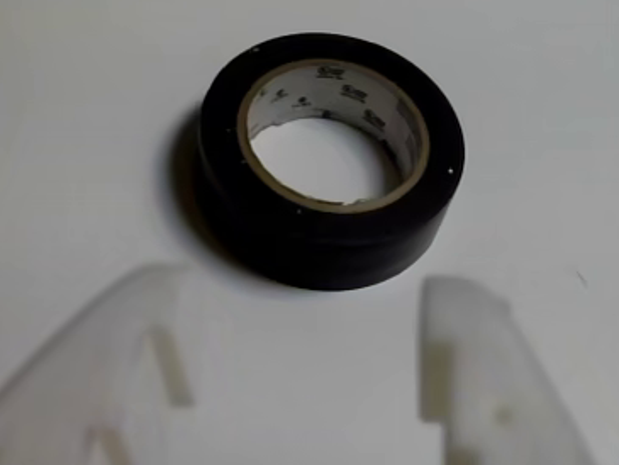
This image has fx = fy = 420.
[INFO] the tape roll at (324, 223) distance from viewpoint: 21.5 cm
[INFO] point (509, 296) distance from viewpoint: 25.1 cm
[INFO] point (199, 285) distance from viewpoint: 25.2 cm
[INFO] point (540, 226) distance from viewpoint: 26.9 cm
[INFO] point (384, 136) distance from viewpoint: 26.9 cm
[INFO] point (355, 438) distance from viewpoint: 23.0 cm
